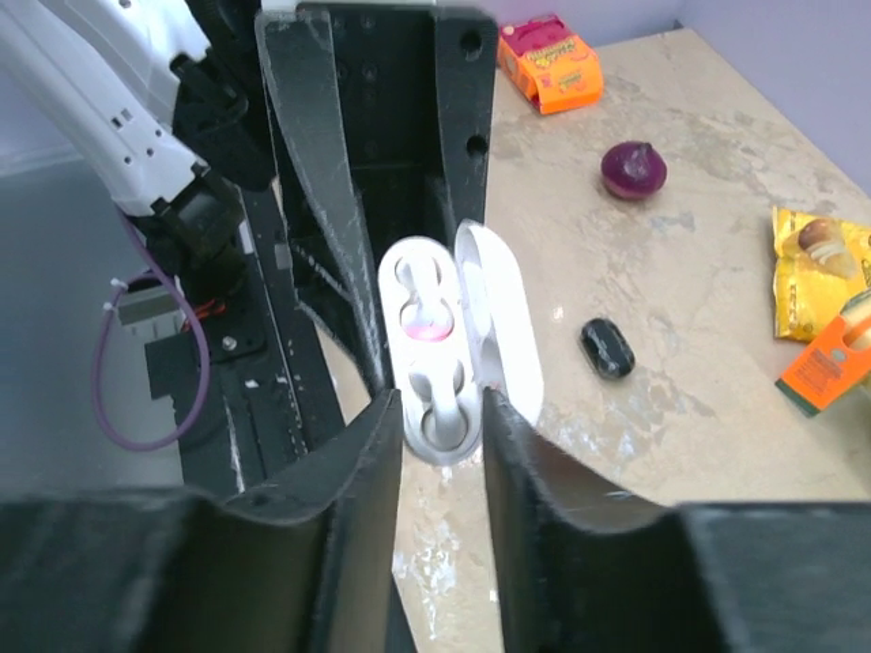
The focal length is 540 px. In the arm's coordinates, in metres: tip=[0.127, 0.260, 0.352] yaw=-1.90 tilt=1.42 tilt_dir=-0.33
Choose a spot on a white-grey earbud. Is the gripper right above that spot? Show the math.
White-grey earbud: at (442, 421)
Where the gripper would land: (441, 399)
Error right in the picture ≈ 0.000 m
Error up in the picture ≈ -0.006 m
Picture right, in the arm's axes = (cos(yaw), sin(yaw)) = (cos(-1.90), sin(-1.90)) = (-0.323, -0.946)
Picture up, in the arm's axes = (-sin(yaw), cos(yaw)) = (0.946, -0.323)
Move = error right * picture right + error up * picture up = 0.000 * (-0.323, -0.946) + (-0.006) * (0.946, -0.323) = (-0.006, 0.002) m
New position = tip + move = (0.127, 0.260) + (-0.006, 0.002) = (0.121, 0.262) m
Distance to move = sqrt((-0.006)^2 + 0.002^2) = 0.006 m
Lined up (within 0.02 m)? 0.006 < 0.02, so yes
